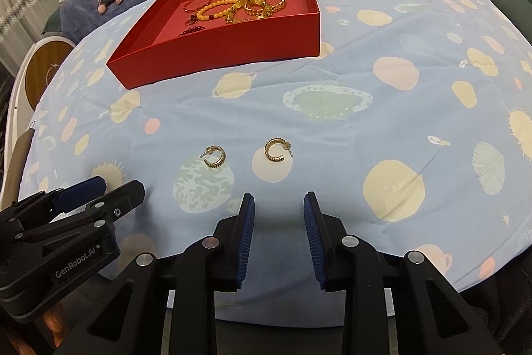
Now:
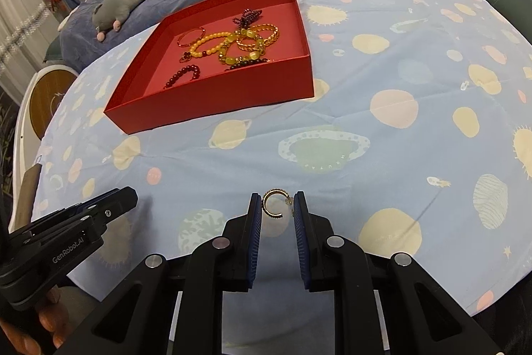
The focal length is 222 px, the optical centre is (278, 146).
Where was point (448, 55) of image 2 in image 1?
[448, 37]
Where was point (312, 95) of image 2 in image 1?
[317, 54]
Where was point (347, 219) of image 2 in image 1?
[351, 166]
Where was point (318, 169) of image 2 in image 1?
[322, 118]
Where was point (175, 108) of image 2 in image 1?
[180, 59]
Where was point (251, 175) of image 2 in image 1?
[254, 122]
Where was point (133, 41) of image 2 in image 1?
[136, 9]
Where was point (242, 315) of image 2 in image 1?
hidden
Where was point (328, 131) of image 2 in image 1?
[332, 86]
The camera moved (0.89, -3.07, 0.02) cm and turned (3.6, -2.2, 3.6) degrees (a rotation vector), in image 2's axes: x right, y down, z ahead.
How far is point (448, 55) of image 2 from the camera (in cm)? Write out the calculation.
In image 1: (448, 37)
Lens distortion: too large to triangulate
Depth ≈ 19.8 cm
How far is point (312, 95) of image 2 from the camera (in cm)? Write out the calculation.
In image 1: (317, 54)
Lens distortion: too large to triangulate
Depth ≈ 20.2 cm
